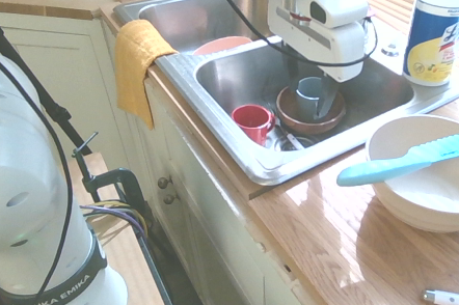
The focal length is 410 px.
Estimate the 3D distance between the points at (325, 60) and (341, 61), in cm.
3.9
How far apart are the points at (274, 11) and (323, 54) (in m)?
0.133
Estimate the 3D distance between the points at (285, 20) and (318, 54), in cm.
9.1
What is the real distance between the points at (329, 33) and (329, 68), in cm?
5.9
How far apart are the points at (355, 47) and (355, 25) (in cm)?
2.8
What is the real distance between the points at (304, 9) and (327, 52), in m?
0.066
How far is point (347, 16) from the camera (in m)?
0.510
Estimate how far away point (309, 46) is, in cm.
59.1
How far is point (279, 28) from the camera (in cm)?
65.2
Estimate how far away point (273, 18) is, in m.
0.659
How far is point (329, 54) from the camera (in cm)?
55.4
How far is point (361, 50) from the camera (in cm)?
54.1
